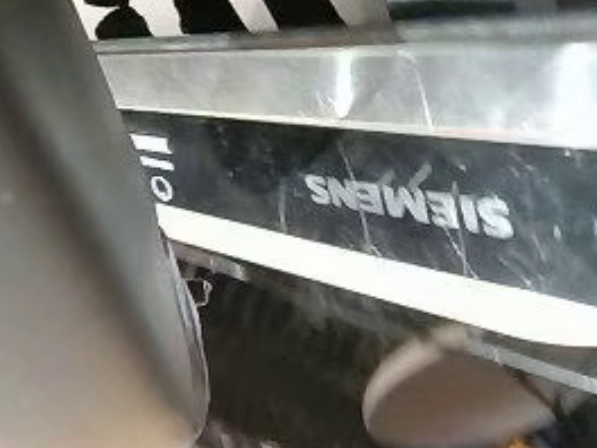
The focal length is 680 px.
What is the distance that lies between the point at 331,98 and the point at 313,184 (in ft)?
0.059

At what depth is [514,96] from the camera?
107 millimetres

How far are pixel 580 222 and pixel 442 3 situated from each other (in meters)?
0.039

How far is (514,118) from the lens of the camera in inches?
4.30

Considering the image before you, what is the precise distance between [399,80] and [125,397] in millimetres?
67

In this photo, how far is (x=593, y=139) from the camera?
4.10 inches

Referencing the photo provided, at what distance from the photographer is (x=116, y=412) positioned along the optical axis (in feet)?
0.274

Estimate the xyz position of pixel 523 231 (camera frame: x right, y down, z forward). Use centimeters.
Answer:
(3.4, 0.0, 11.9)

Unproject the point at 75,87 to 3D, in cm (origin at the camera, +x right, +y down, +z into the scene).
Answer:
(-2.2, -1.4, 6.6)

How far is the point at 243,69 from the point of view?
13.4 cm

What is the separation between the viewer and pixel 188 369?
0.097 metres

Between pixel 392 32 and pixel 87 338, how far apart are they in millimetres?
70

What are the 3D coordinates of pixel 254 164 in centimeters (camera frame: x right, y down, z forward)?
(-0.9, -1.2, 13.9)

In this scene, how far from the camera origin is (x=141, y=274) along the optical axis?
8.1 centimetres

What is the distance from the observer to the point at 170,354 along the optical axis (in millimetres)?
90

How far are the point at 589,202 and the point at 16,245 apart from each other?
0.267ft

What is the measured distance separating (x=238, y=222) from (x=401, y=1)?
57mm

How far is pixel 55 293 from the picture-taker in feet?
0.229
